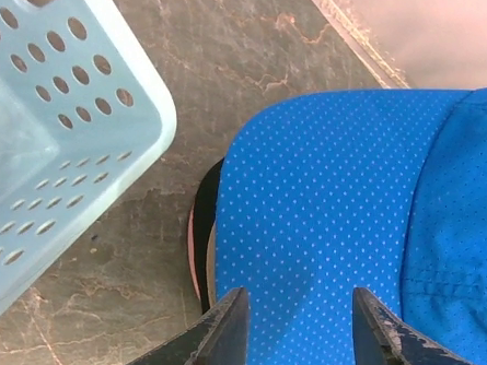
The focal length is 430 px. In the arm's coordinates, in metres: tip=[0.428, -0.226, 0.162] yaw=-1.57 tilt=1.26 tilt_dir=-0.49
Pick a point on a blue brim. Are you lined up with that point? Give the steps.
Blue brim: pixel (310, 223)
Spot straight below the gripper: (76, 296)
Error right in the image: about 0.021 m
Error up in the image: about 0.030 m
Image right, in the arm's axes = (cos(yaw), sin(yaw)) = (cos(-1.57), sin(-1.57)) = (0.001, -1.000)
Image up, in the arm's axes = (-sin(yaw), cos(yaw)) = (1.000, 0.001)
Move = error right * image right + error up * image up = 0.021 * (0.001, -1.000) + 0.030 * (1.000, 0.001) = (0.030, -0.021) m
New position = tip + move = (0.428, -0.226) + (0.030, -0.021) = (0.458, -0.247) m
Distance to move = sqrt(0.030^2 + (-0.021)^2) = 0.037 m
Lined up (within 0.02 m)? 0.037 >= 0.02, so no
